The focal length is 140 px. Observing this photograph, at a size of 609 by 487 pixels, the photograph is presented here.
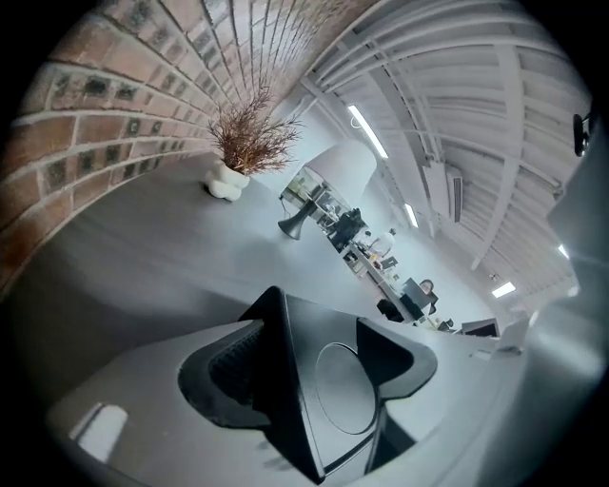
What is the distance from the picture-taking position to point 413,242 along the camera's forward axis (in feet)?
12.76

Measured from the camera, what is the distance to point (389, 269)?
184.8cm

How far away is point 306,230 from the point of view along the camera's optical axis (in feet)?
2.30

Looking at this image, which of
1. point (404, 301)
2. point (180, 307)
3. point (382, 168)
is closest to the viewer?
point (180, 307)

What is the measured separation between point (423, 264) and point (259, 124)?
4.87m

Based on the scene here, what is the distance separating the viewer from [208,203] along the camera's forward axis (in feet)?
0.93

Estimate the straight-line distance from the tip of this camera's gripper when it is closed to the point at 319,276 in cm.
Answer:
30.4

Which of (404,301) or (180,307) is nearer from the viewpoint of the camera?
(180,307)

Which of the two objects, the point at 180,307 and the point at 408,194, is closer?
the point at 180,307

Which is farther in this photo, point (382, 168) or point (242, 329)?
point (382, 168)

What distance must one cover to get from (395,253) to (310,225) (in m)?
4.25

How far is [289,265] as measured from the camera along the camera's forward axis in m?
0.34

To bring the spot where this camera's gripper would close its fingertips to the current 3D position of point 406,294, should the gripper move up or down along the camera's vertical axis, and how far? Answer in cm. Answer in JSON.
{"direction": "down", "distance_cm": 41.0}

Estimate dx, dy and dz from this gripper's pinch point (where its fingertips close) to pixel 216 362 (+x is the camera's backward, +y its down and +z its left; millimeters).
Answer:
(59, 4, 53)

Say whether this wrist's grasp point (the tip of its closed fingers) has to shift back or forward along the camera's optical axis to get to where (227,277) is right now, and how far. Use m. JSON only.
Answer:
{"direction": "forward", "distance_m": 0.081}

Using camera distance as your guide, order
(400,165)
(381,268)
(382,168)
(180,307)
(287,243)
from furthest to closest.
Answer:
1. (382,168)
2. (400,165)
3. (381,268)
4. (287,243)
5. (180,307)

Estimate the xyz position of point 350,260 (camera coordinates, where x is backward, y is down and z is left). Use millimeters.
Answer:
(-2065, 218, -627)

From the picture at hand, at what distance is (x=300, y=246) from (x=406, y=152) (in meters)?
3.07

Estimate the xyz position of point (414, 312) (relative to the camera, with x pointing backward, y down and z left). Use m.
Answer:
(-1.044, 0.600, -0.949)

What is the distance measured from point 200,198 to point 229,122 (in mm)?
177

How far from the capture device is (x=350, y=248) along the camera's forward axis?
1834 mm

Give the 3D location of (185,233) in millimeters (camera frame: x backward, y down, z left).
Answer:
(-181, -18, 189)

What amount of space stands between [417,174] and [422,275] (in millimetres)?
2783

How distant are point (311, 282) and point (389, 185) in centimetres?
439.8

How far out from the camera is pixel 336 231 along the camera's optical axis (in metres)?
2.52

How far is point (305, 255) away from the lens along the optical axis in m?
0.46

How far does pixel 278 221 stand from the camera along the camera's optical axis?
515 mm
